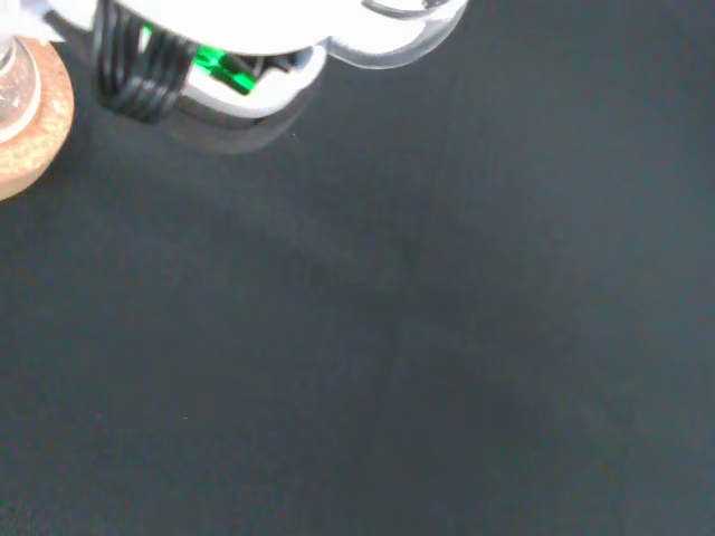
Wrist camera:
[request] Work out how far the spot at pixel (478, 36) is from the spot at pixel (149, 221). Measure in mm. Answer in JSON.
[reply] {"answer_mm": 294}
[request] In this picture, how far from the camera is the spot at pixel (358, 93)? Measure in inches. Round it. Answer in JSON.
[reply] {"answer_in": 16}
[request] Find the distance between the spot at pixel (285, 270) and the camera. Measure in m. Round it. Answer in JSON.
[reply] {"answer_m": 0.36}
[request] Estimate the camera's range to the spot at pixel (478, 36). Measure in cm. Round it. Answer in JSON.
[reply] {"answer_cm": 50}
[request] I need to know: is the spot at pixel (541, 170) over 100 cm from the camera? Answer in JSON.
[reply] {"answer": false}
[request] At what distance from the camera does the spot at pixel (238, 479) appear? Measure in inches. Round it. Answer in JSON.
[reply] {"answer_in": 13}
